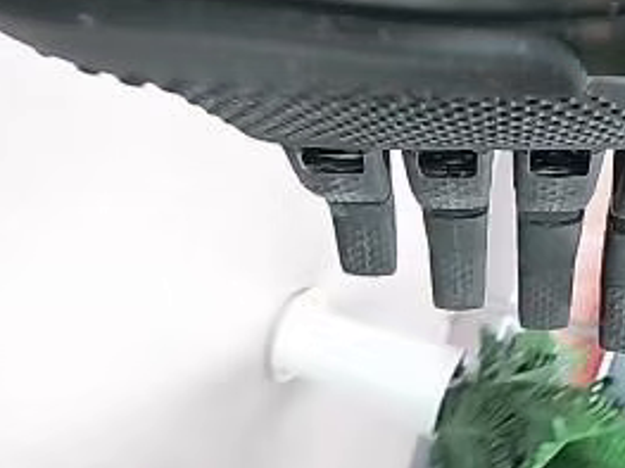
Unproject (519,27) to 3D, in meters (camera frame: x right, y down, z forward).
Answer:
(0.016, -0.016, 0.057)

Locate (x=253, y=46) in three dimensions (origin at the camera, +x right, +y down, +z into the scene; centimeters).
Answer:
(-0.4, -1.5, 6.6)

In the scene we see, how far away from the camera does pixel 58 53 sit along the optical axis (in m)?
0.082

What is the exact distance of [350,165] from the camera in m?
0.124

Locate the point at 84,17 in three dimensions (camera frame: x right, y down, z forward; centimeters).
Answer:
(-1.7, -1.6, 6.7)

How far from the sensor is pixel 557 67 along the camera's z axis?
59 millimetres

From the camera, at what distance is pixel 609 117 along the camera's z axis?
7.5 centimetres

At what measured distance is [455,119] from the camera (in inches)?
3.47

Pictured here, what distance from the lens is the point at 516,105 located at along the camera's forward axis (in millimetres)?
76

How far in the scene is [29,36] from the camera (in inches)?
3.00

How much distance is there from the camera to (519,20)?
57 millimetres

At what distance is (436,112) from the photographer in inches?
3.44
